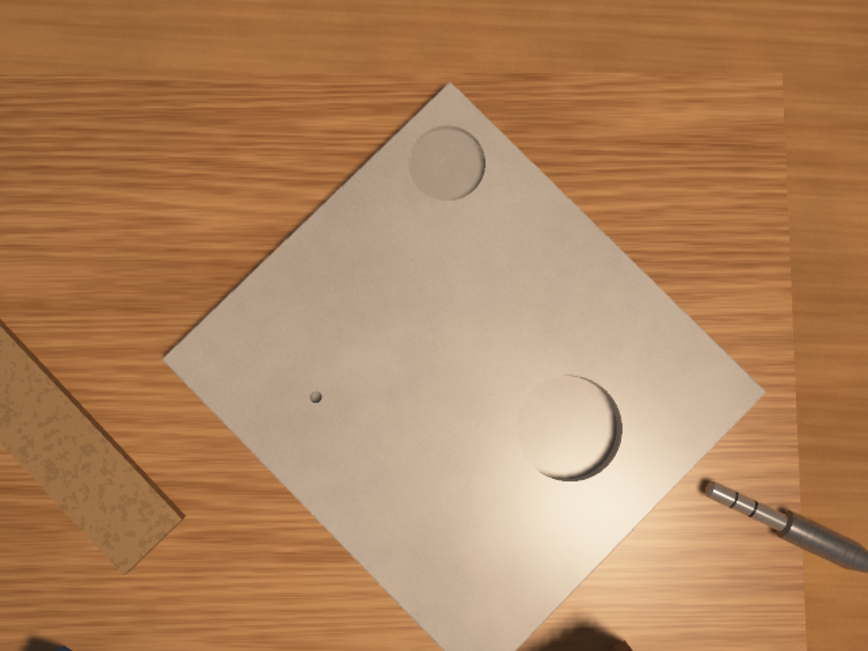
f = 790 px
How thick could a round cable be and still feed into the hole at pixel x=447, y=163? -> 2.8 cm.
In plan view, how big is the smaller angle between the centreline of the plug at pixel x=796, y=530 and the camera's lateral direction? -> 25 deg.
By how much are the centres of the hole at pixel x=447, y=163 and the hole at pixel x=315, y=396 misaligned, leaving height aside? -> 9.7 cm.
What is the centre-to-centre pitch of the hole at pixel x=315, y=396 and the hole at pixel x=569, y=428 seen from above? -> 9.1 cm.
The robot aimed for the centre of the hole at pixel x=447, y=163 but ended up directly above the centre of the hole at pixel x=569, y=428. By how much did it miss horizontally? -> 10.6 cm.
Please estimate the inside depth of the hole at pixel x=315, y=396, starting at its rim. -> 0.6 cm.
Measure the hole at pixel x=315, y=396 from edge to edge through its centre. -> 0.4 cm.
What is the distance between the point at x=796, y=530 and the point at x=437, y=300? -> 15.0 cm.
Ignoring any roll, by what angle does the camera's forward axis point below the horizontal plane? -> 85 deg.
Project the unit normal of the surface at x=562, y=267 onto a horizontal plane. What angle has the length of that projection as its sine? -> 0 deg.
